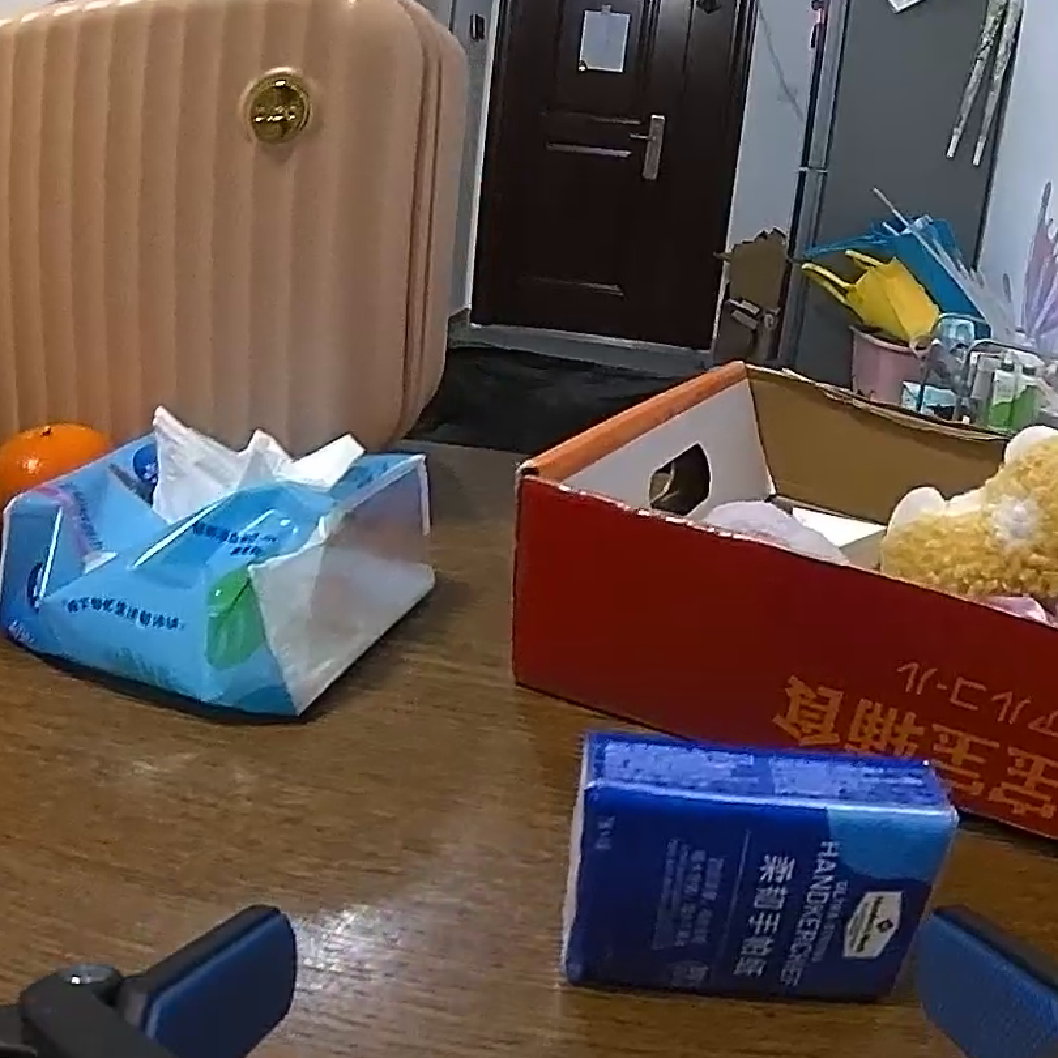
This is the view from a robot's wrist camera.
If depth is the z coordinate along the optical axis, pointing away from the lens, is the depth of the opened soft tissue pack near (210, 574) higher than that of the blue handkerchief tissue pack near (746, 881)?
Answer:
Yes
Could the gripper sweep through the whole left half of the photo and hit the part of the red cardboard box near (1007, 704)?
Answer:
No
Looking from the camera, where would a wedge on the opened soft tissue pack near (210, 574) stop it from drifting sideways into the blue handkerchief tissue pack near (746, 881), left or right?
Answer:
Right
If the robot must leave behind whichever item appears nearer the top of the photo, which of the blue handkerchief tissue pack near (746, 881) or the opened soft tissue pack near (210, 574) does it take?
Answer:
The blue handkerchief tissue pack
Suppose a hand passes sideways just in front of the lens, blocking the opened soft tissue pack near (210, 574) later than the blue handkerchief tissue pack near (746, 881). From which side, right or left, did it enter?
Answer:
Right
